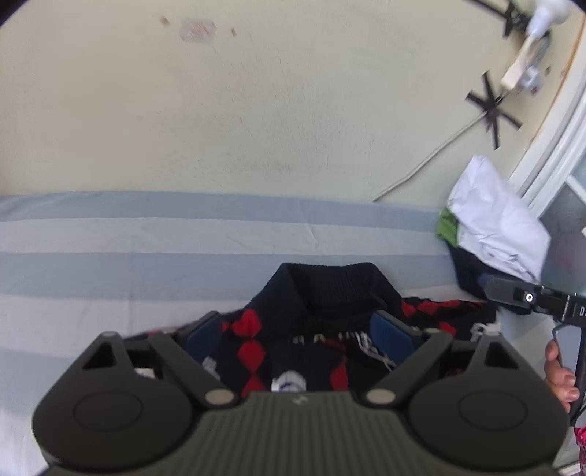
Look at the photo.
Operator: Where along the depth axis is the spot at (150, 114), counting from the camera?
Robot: 9.4 in
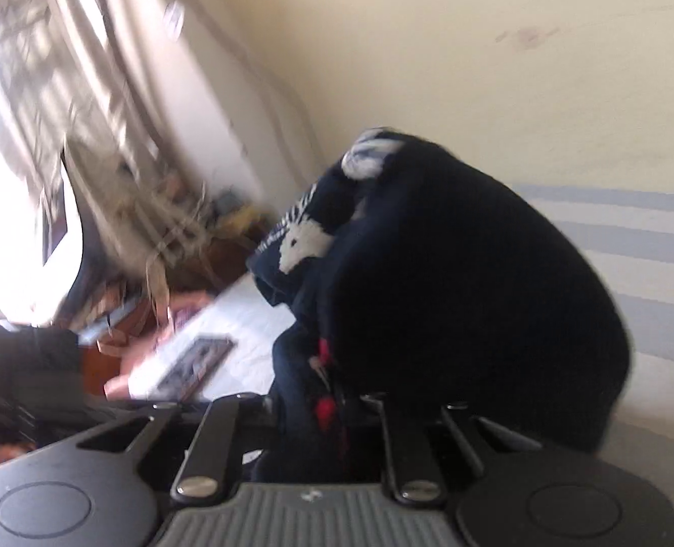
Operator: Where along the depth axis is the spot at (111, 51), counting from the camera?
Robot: 31.3 in
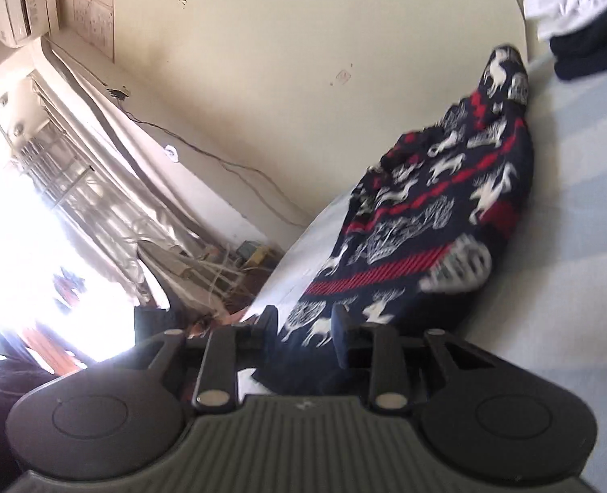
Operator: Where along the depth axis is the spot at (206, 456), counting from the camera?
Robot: 1.5 in
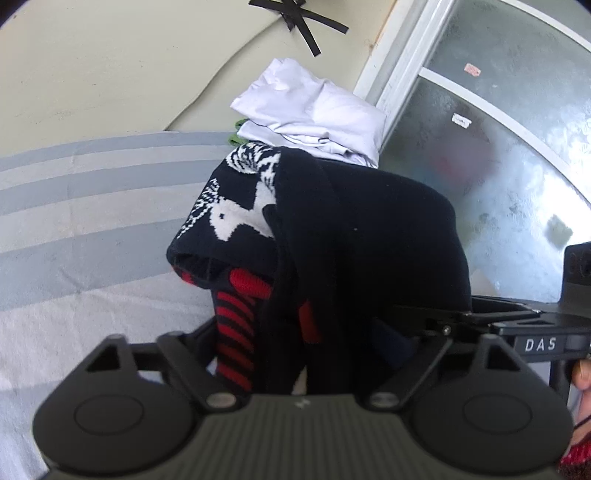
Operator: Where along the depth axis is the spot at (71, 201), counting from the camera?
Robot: 7.3 in
